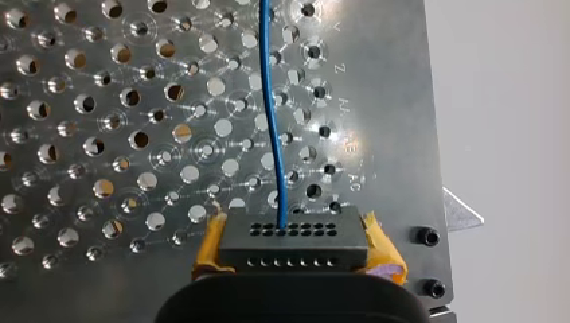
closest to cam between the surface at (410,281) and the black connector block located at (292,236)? The black connector block located at (292,236).
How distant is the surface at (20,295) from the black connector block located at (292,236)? 153 mm.
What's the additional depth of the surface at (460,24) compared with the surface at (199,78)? 37 mm.
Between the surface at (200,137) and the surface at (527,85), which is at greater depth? The surface at (527,85).
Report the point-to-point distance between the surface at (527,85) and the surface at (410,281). 138 mm.
